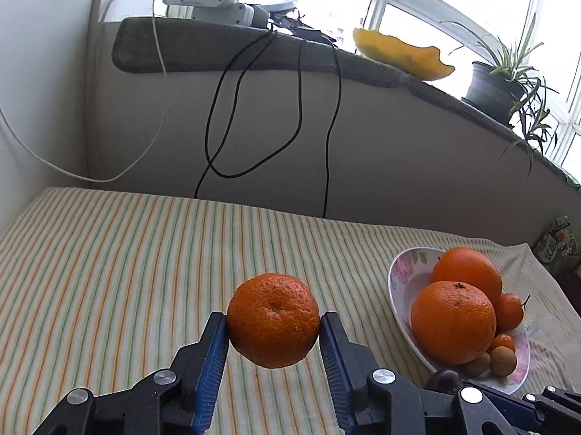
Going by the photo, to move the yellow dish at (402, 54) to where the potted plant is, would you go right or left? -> right
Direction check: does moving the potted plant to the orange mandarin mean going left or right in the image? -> left
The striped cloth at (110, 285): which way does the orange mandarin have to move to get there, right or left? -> left
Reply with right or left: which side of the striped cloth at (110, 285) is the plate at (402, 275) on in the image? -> right
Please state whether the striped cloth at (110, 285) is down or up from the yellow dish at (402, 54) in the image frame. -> down
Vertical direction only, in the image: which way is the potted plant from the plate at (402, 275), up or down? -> up
